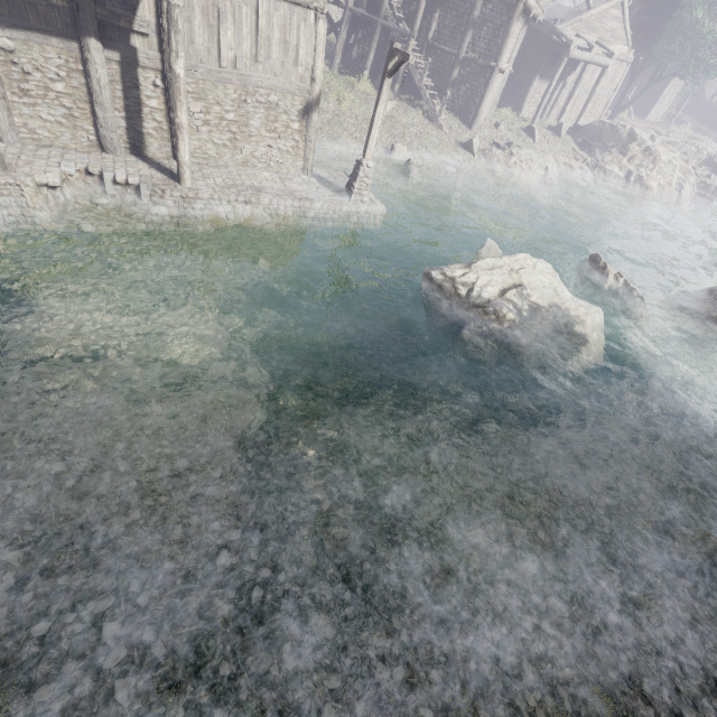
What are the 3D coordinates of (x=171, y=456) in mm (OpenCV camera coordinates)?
(-3541, 1861, 6805)

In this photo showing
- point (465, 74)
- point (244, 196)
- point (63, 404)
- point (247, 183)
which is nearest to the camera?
point (63, 404)

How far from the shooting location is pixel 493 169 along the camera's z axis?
22.5 meters

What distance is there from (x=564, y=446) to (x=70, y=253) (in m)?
14.5

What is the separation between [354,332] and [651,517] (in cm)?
827

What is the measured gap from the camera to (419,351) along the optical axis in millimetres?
10609

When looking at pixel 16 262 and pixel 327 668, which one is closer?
pixel 327 668

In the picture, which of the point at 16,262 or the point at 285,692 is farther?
the point at 16,262

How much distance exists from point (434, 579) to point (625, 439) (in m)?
7.29

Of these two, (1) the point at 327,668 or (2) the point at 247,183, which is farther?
(2) the point at 247,183

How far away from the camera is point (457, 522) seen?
697 cm

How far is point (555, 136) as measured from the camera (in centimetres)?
2783

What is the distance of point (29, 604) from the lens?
4840mm

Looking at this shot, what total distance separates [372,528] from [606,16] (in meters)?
39.5

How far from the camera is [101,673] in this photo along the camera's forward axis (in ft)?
14.8

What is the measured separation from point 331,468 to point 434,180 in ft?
59.4

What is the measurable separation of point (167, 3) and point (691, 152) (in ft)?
141

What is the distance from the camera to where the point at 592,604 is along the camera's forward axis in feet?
20.2

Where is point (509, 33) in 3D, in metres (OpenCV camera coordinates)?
(8.85, -19.12, 21.06)

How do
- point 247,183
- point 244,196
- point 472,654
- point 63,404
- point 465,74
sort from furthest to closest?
point 465,74 → point 247,183 → point 244,196 → point 63,404 → point 472,654

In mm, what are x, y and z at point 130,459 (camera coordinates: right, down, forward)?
(-4193, 1865, 6594)

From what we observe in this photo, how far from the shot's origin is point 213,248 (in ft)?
38.5

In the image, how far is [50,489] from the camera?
19.6 feet
